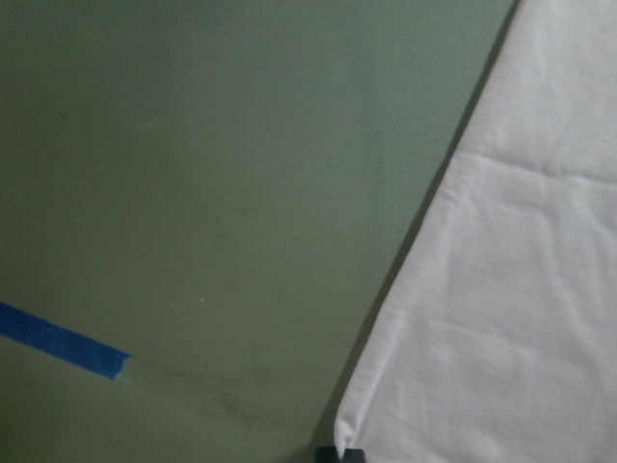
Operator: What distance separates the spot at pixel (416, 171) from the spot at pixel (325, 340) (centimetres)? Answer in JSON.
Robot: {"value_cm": 6.9}
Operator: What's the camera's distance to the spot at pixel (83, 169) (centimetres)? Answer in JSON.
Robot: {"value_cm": 15.0}
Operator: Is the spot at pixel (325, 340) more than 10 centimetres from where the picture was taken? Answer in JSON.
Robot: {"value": true}
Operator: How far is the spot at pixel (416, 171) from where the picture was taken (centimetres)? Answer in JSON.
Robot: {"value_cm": 16.0}
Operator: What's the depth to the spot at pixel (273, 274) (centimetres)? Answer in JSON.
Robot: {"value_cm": 15.7}
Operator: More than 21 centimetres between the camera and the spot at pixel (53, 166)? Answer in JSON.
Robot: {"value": false}
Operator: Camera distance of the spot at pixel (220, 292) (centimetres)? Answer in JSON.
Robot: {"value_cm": 15.5}
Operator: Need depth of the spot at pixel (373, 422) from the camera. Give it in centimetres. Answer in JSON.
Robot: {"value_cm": 16.1}
